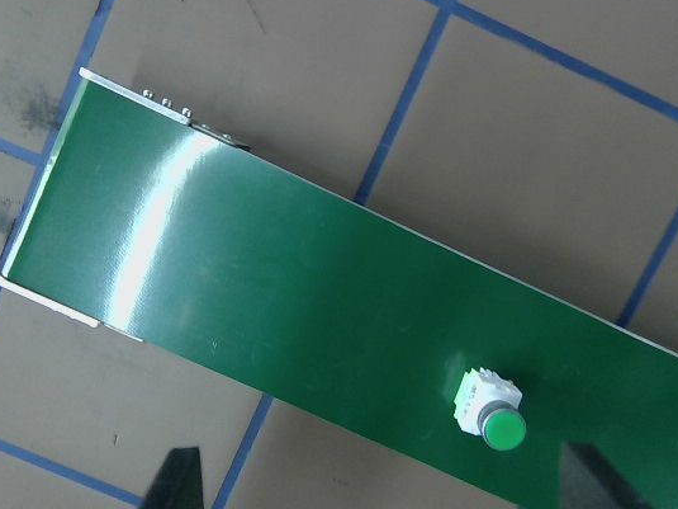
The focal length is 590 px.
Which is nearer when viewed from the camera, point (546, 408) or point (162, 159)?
point (162, 159)

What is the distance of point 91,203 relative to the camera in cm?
40.0

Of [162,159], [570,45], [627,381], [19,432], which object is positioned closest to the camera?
[162,159]

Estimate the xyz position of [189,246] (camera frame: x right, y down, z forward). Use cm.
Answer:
(-10.4, -0.5, 40.5)

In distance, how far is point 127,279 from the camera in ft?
1.338

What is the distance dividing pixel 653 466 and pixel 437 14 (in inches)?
14.71

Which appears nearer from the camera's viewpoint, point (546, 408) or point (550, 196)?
point (546, 408)

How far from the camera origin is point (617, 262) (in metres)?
0.480

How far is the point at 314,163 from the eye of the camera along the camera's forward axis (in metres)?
0.466

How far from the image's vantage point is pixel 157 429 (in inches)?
19.59

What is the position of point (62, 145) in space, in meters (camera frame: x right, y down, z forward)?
(-0.187, -0.074, 0.394)

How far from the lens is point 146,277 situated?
408 millimetres

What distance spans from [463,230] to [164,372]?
0.274 m

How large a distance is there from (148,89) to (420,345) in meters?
0.286

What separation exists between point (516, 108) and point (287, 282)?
22.8cm

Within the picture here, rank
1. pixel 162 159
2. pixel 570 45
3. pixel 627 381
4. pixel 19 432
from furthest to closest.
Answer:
1. pixel 19 432
2. pixel 570 45
3. pixel 627 381
4. pixel 162 159

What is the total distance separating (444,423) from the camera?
0.425 m

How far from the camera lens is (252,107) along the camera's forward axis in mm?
460

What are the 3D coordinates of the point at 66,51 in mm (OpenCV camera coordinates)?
(-213, -158, 451)

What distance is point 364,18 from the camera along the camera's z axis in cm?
45.0

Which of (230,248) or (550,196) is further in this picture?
(550,196)

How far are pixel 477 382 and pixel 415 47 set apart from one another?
25.6 cm

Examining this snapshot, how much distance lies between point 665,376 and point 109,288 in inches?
15.71
